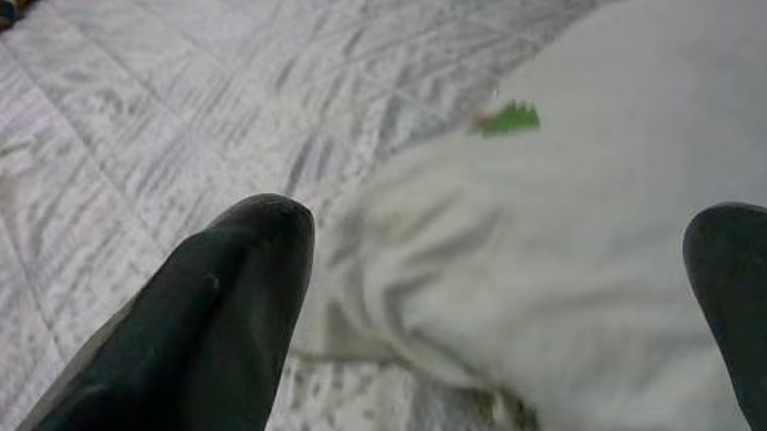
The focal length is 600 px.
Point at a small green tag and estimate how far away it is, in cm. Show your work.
Pixel: (507, 118)
Edge pixels: (472, 124), (536, 112)
Apparent size = sqrt((536 - 472)**2 + (124 - 112)**2) = 65 px
Real size ~ 4.3 cm
Distance from the camera = focal length * real size / apparent size = 600 * 4.3 / 65 = 39.7 cm
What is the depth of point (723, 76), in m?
0.35
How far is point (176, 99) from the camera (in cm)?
70.8
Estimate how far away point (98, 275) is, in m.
0.50
